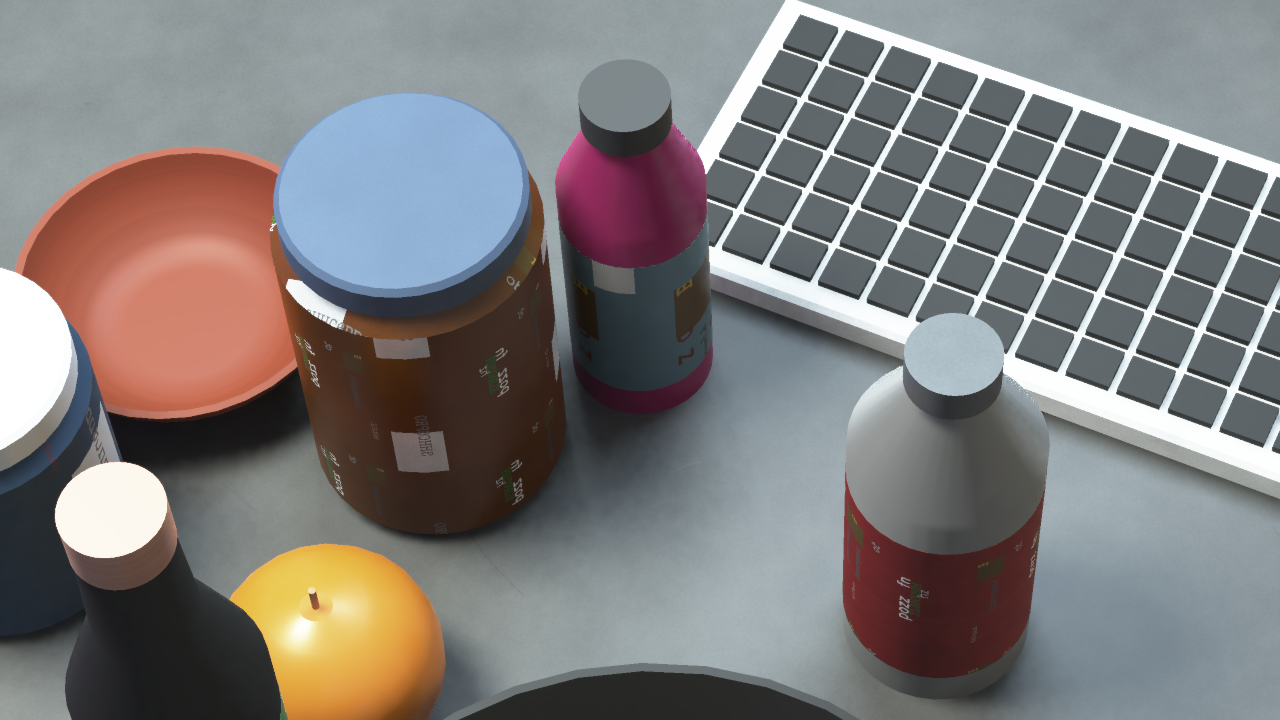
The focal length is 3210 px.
> Can you tell how far the bottle located at <942, 514> is from the camera? Measure in centimetres.
about 98.0 centimeters
> Estimate the camera's range to the bowl located at <169, 281>. Measure in centimetres.
about 117.8 centimeters
> How much distance lies between the jar located at <420, 311> and the bottle located at <942, 514>, point to point? Measure in centimetres.
about 17.5 centimeters
> How much more depth does point <835, 31> have than point <47, 519>? Measure in centimetres.
about 16.5 centimeters
> How much distance separates the camera from the jar located at <420, 311>? Measure in centimetres.
about 100.6 centimeters
> Give me the depth of point <137, 709>. Measure in centimetres.
about 90.2 centimeters
> Is point <1181, 522> out past 80 centimeters from the camera? Write 1 for yes and 0 for no.
1
> For this image, determine the depth of point <1011, 118>. Measure in centimetres.
about 118.9 centimeters
